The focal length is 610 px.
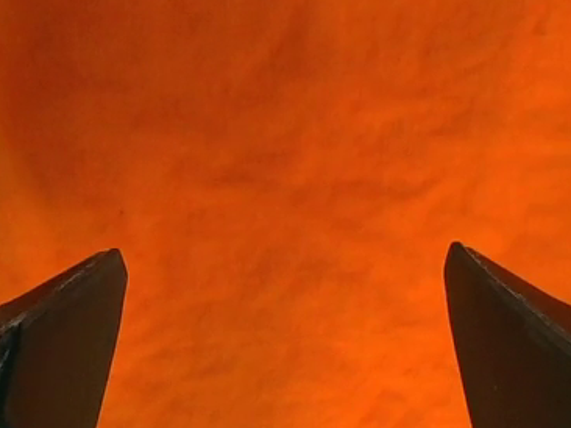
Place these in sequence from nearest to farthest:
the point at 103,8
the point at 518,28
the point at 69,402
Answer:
1. the point at 69,402
2. the point at 103,8
3. the point at 518,28

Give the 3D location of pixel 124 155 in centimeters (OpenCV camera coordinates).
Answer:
(-4.9, -1.8, 18.5)

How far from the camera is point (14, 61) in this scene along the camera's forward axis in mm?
165

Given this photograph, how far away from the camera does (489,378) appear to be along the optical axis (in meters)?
0.117

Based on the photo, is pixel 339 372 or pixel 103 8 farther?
pixel 339 372

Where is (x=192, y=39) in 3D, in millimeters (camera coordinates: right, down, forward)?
(-27, -50, 173)

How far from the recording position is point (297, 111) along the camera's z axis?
190mm

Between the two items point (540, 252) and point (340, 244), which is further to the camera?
point (540, 252)

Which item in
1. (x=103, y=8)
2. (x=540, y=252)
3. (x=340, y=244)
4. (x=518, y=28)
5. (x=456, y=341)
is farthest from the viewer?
(x=540, y=252)

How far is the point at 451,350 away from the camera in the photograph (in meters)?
0.256

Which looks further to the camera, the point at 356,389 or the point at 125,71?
the point at 356,389

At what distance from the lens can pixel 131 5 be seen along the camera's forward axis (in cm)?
16.5

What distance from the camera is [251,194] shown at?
201mm

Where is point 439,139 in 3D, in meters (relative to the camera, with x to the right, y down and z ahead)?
(0.052, -0.025, 0.206)

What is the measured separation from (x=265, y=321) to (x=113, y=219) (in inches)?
2.72

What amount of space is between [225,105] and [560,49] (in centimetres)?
11.3

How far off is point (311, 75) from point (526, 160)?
8.8 cm

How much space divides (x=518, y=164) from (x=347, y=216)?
6.6 centimetres

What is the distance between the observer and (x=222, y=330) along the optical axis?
0.225 m

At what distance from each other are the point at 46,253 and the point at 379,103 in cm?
11.7

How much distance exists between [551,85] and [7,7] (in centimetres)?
17.1

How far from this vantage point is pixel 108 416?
0.763 feet

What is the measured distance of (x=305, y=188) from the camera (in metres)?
0.204
